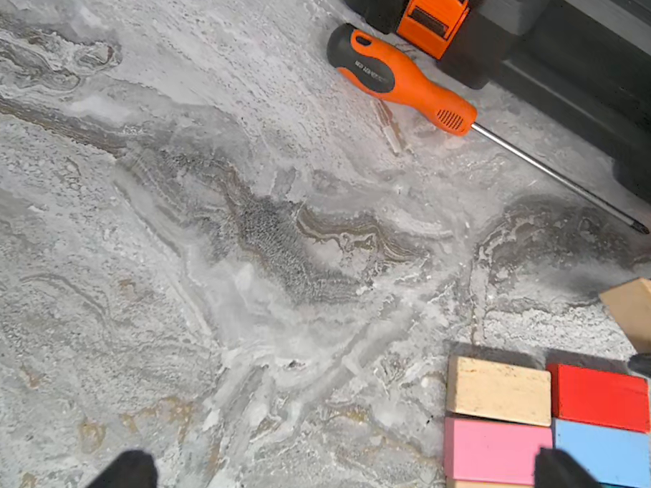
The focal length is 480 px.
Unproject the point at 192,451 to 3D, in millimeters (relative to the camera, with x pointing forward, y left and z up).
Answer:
(271, 71, -103)

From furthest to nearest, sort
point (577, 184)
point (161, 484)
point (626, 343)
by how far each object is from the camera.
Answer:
1. point (577, 184)
2. point (626, 343)
3. point (161, 484)

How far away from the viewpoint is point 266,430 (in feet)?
0.909

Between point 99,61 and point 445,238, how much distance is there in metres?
0.251

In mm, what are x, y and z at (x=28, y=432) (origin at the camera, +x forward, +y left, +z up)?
(264, 153, -90)

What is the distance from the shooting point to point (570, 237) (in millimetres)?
328

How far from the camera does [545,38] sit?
0.991 ft

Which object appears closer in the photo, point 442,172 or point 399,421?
point 399,421

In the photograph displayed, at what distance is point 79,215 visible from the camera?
0.951 feet

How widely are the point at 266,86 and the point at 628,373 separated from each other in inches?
11.73

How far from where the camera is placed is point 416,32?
314 millimetres

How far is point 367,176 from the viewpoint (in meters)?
0.319

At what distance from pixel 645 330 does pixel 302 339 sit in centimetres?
18.2

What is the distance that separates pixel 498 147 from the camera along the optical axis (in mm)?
327

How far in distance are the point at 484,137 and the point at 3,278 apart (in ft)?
1.017

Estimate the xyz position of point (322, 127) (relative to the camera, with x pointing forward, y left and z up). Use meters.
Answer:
(0.323, 0.001, 0.076)

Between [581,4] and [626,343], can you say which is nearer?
[581,4]

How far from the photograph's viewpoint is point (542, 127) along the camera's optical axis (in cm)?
34.6

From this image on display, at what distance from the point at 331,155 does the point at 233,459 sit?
7.06 inches

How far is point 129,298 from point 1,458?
0.304ft

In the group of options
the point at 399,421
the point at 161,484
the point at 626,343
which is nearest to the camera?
the point at 161,484

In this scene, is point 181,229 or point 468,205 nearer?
point 181,229

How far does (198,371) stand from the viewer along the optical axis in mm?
279
